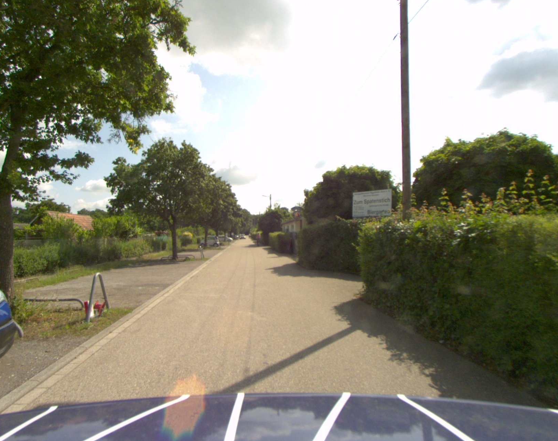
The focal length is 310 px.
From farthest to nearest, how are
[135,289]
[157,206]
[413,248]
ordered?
[157,206]
[135,289]
[413,248]

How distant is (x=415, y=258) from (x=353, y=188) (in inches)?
355

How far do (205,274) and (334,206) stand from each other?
6.20 metres

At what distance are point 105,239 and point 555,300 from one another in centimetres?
2289

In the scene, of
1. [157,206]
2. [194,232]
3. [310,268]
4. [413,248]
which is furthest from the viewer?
[194,232]

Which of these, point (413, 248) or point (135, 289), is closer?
point (413, 248)

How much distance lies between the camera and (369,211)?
1282 cm

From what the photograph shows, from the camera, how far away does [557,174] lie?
1017 centimetres

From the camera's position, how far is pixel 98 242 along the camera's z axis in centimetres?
2065

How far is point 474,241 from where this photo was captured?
402 centimetres

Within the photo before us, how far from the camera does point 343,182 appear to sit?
1410 cm

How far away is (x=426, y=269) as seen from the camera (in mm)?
4980

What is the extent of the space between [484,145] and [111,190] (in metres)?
18.1

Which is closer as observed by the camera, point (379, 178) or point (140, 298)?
point (140, 298)

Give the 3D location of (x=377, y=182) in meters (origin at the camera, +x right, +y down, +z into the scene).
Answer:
(4.06, -1.56, 14.09)

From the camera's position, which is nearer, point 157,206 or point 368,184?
point 368,184

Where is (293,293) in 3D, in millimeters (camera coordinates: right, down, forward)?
(348, 2044, 8665)

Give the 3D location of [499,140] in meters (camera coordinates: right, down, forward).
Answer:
(6.95, -2.51, 11.15)

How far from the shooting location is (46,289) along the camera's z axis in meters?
9.19

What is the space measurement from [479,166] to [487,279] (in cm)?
791

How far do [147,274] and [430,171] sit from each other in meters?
12.0

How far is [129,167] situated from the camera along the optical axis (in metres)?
18.6

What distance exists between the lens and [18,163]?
5.03 meters
